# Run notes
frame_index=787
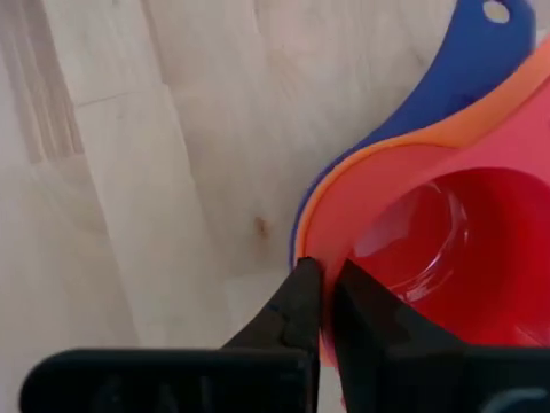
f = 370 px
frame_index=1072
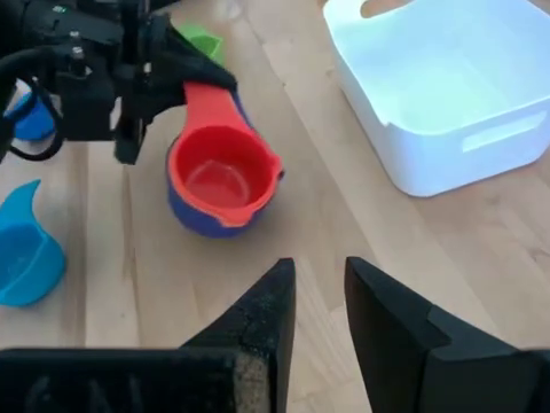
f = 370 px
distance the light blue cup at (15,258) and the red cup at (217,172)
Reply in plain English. Looks like 20.7 cm.
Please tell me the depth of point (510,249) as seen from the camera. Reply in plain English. Somewhere near 24.8 cm.
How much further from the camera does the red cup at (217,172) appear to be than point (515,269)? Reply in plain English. The gap is 4.8 cm.
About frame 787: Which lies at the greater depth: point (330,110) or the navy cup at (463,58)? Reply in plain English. The more distant is point (330,110).
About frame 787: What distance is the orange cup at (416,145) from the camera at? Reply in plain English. 10.8 cm or so.
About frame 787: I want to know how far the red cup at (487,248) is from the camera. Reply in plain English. The red cup at (487,248) sits about 12.2 cm away.
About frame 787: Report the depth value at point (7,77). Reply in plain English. 16.9 cm or so.
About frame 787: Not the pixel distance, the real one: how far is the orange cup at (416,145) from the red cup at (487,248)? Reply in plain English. My estimate is 4.6 cm.
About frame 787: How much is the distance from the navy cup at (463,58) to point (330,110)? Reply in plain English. Straight line: 5.9 cm.
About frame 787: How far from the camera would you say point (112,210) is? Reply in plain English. Its depth is about 17.3 cm.
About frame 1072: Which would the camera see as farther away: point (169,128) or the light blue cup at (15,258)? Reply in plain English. Point (169,128), I'd say.
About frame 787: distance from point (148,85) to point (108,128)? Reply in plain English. Looks like 2.7 cm.
